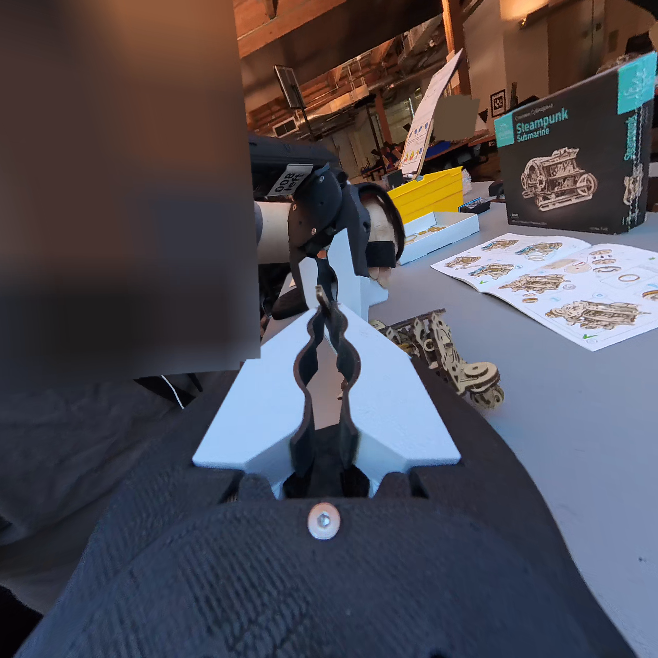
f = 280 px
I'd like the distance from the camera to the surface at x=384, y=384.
8.5 cm.
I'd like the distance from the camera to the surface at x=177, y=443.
6.8 cm.
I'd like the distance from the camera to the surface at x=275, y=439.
6.8 cm.
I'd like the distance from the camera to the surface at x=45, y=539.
23.5 cm.
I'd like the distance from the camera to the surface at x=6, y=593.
30.8 cm.
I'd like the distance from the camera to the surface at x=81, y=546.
25.1 cm.
